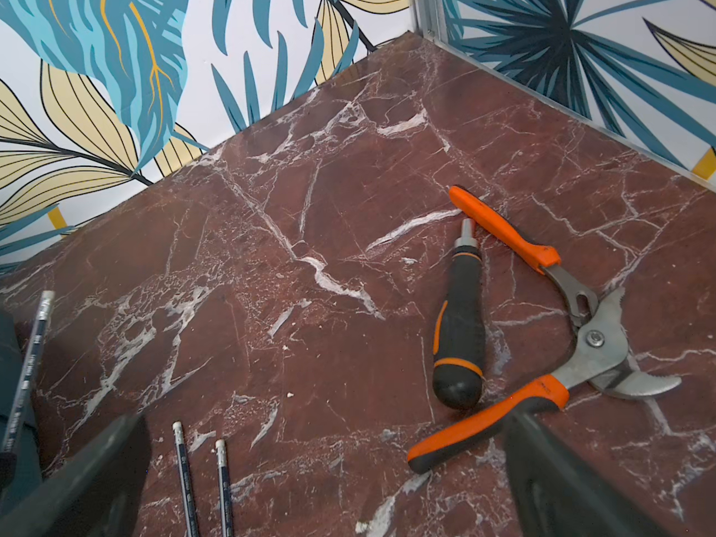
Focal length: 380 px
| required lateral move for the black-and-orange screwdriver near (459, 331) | right |
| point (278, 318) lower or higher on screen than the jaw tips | higher |
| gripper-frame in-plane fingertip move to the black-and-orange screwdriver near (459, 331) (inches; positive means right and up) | [3.7, -3.8] |
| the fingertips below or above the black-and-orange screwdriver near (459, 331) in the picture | below |
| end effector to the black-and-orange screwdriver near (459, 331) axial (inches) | 5.6 |
